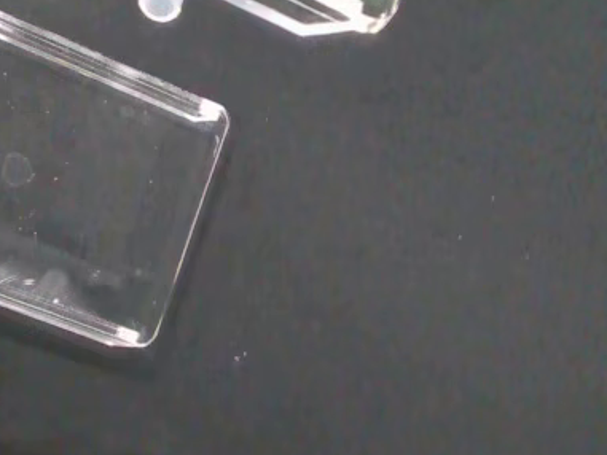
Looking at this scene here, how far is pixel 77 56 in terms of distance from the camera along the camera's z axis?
0.348m

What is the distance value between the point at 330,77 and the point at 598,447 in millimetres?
175

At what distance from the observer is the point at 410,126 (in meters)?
0.389

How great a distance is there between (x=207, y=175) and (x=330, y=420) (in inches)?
3.84

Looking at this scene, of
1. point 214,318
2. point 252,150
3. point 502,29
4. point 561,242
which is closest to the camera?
point 214,318

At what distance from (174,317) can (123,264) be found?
25mm

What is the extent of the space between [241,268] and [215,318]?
2.2 centimetres

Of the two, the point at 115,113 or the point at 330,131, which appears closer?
the point at 115,113

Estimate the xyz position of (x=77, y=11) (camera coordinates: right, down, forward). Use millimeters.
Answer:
(-82, -78, 355)

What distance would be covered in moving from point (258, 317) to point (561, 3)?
8.32 inches

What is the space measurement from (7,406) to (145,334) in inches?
1.94

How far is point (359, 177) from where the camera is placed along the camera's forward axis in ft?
1.223

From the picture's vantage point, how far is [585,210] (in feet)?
1.331

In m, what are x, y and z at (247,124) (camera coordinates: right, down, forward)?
(-0.021, -0.038, 0.364)

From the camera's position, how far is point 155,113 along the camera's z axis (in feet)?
1.151

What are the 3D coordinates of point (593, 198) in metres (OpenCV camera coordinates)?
(0.120, -0.012, 0.409)

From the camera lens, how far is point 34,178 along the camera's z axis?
1.069ft

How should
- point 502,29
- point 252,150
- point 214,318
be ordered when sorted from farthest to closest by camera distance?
1. point 502,29
2. point 252,150
3. point 214,318

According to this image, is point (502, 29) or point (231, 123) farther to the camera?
point (502, 29)

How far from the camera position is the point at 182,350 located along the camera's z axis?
32.4 centimetres

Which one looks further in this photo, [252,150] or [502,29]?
[502,29]

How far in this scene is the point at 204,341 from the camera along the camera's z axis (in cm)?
32.8

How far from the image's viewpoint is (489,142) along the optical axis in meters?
0.401
